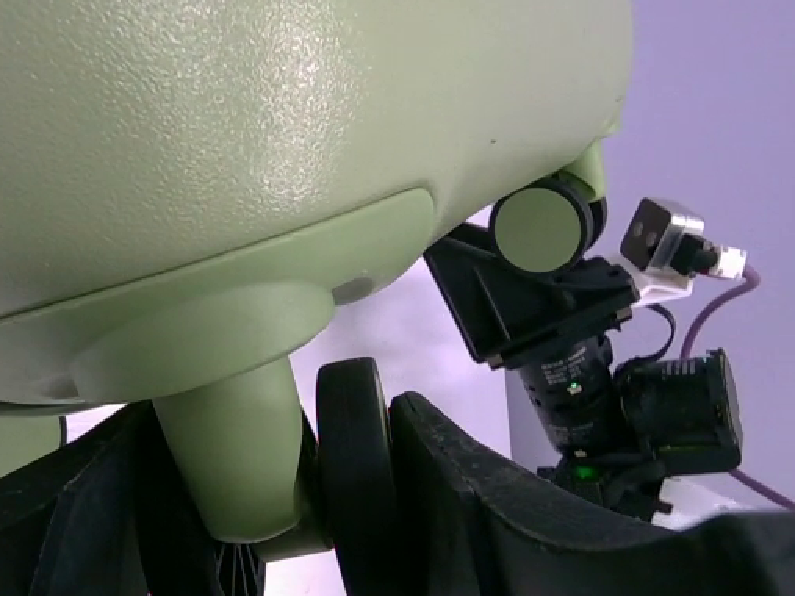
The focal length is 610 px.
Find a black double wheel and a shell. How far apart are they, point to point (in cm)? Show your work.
Black double wheel: pixel (360, 496), depth ≈ 11.3 cm
Shell: pixel (194, 135), depth ≈ 7.5 cm
Offset across the image ≈ 6.0 cm
Depth offset = 11.3 - 7.5 = 3.8 cm
Total distance = √(offset across the image² + depth offset²) = √(6.0² + 3.8²) = 7.1 cm
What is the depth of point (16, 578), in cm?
6.8
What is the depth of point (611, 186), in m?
0.738
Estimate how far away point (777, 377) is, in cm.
64.1
